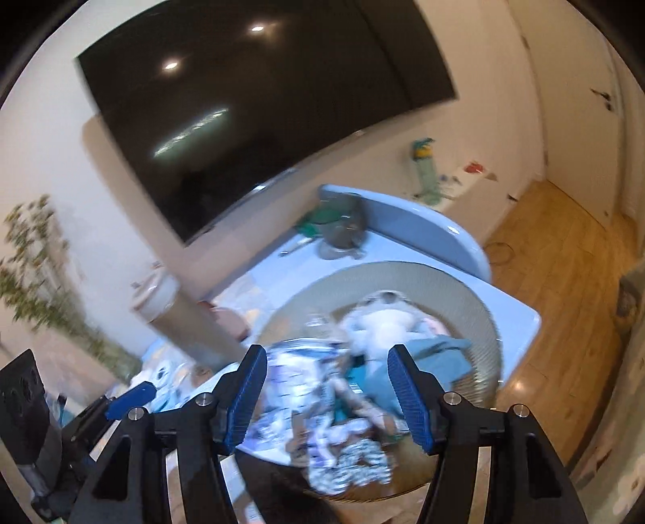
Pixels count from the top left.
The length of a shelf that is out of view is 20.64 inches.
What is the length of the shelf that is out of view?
20.64 inches
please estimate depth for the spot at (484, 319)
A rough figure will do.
214mm
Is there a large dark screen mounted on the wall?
Yes, there is.
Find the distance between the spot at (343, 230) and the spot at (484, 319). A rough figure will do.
284mm
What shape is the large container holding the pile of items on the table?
The container is round.
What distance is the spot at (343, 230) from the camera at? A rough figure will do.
432mm
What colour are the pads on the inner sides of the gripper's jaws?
The pads are blue.
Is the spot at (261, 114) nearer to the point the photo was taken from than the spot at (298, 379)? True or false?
false
